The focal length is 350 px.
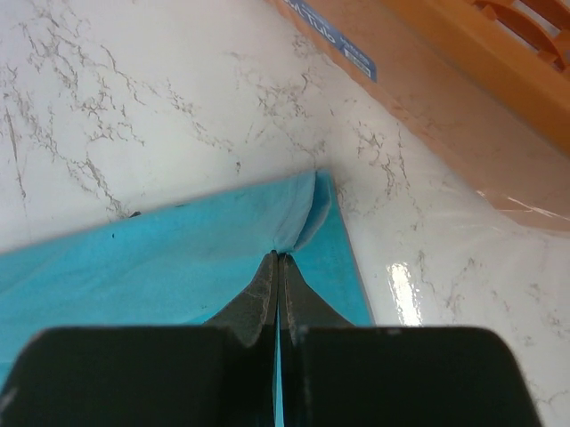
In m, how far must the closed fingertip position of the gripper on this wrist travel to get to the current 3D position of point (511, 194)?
0.12

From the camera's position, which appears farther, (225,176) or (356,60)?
(225,176)

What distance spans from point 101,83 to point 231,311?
28.5cm

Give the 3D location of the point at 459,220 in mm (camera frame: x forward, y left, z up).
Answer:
(229, -116, -4)

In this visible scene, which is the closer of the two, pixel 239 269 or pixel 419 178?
pixel 419 178

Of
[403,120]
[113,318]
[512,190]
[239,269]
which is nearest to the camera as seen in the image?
[512,190]

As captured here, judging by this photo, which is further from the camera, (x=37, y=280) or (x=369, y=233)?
(x=37, y=280)

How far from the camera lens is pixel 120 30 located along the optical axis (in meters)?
0.29

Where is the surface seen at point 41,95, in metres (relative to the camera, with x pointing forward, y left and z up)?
(0.307, 0.216, 0.106)

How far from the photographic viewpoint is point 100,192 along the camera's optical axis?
0.29m

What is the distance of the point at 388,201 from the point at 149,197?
0.18 m

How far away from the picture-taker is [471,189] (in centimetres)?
22.8

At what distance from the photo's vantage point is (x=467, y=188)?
228 millimetres

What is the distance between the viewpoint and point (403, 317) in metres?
0.23

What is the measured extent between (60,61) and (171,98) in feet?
0.39

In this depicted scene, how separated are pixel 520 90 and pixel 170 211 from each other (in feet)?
0.80

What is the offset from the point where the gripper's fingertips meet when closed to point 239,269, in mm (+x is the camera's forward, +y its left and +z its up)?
(107, 31, -20)

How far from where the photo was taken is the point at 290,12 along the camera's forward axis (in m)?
0.20

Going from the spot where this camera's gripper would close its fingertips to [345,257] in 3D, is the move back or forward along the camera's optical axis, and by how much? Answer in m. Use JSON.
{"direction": "forward", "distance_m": 0.093}

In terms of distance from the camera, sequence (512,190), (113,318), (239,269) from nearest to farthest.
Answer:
(512,190)
(239,269)
(113,318)

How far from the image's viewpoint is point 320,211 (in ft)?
0.81

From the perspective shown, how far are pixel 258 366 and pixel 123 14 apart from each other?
13.18 inches

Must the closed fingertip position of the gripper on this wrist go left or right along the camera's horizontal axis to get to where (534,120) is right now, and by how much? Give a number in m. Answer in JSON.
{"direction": "right", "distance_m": 0.060}

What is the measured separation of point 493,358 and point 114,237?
0.972 feet

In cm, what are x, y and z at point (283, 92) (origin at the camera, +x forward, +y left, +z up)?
(25.7, 0.0, 9.1)

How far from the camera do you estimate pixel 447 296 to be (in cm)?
22.9

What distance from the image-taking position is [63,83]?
0.30 metres
